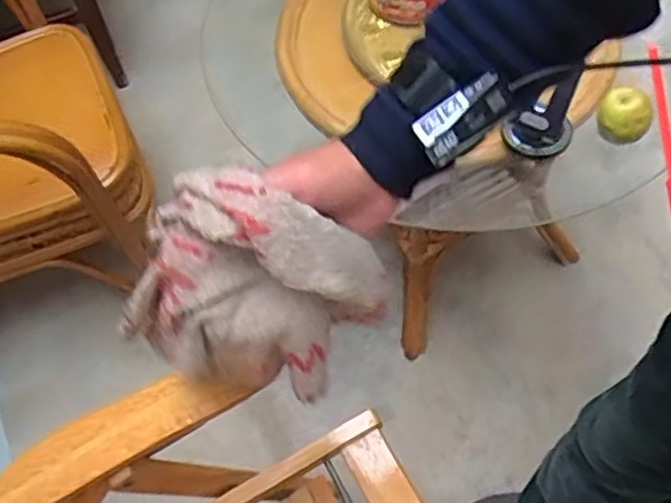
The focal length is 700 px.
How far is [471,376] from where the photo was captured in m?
1.39

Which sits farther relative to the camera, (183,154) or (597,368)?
(183,154)

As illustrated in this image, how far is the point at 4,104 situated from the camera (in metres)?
1.40

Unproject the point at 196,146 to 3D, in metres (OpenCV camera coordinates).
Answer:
(-0.345, -0.260, 1.740)

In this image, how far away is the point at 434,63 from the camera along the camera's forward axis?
490mm

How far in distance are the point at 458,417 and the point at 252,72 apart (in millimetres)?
1185

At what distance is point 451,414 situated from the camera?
4.400ft

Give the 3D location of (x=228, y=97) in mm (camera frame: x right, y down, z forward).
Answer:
(-306, -443, 2017)

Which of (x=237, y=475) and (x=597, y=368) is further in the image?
(x=597, y=368)

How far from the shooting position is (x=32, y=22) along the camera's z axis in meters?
1.60

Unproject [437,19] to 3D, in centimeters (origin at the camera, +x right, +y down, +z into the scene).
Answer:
(7.3, -16.4, 49.9)

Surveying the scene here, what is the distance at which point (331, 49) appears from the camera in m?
1.12

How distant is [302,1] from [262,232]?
753mm

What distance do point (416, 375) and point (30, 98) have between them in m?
0.96

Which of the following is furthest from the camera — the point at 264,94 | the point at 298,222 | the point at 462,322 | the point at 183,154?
the point at 264,94

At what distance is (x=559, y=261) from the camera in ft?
4.85

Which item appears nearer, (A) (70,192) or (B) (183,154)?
(A) (70,192)

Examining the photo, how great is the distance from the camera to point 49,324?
1.49 m

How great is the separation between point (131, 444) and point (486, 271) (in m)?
0.92

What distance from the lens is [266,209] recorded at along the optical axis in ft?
1.59

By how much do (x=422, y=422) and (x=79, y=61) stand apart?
982mm

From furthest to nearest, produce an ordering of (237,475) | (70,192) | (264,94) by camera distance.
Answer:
(264,94) → (70,192) → (237,475)

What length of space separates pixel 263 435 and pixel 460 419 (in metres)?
0.37
